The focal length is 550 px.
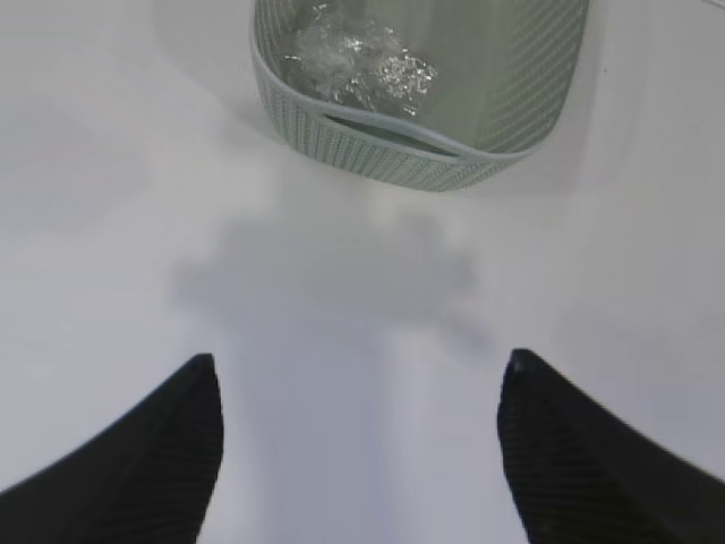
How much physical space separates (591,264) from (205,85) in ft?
0.84

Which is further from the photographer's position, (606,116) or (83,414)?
(606,116)

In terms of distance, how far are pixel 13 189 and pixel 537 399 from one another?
11.56 inches

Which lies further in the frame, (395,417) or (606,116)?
(606,116)

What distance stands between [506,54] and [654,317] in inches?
7.28

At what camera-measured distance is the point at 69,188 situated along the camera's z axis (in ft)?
0.97

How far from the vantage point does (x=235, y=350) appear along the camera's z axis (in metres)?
0.29

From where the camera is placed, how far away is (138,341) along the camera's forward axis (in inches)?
11.26

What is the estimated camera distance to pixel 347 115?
0.24 m

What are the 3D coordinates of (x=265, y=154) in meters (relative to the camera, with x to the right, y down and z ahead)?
(-0.057, -0.056, 0.322)

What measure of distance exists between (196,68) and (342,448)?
229 mm

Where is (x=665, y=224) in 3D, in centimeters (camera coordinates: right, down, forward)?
(19.3, -1.7, 36.0)

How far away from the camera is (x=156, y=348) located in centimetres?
28.7

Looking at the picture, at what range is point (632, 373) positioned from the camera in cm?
33.2

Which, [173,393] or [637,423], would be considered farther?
[637,423]

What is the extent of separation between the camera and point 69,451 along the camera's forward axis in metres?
0.27

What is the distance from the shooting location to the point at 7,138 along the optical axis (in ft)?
0.97
